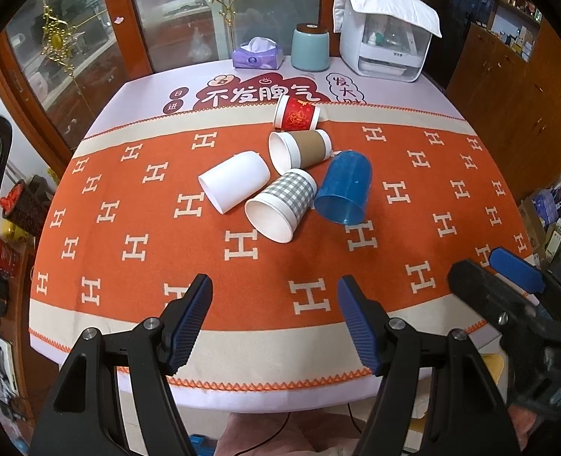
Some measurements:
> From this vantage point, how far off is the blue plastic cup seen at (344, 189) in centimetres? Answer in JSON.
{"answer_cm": 30.8}
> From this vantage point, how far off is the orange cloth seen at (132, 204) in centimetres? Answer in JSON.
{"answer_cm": 36.6}
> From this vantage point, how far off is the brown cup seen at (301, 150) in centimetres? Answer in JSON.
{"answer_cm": 34.5}
